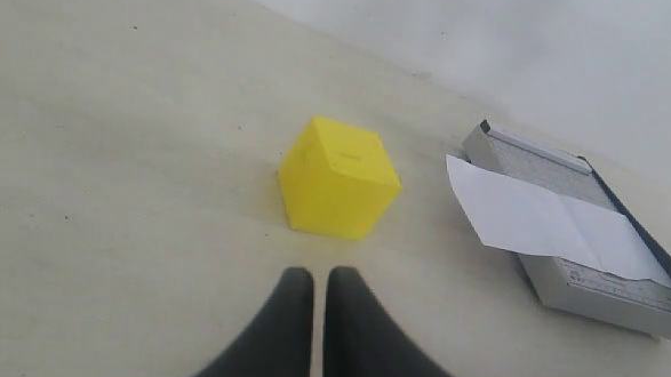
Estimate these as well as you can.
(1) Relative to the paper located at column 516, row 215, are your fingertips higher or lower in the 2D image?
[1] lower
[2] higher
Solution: [1]
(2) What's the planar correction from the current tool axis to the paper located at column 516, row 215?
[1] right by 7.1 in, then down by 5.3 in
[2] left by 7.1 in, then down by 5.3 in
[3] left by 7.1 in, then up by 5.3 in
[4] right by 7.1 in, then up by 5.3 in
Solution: [1]
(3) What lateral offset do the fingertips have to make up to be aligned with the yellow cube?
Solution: Right by 0.6 in
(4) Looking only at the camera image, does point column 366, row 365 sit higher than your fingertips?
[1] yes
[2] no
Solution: [2]
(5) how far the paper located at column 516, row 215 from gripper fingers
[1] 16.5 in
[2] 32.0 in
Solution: [1]
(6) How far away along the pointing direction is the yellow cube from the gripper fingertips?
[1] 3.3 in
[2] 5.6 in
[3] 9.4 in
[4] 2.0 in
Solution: [3]
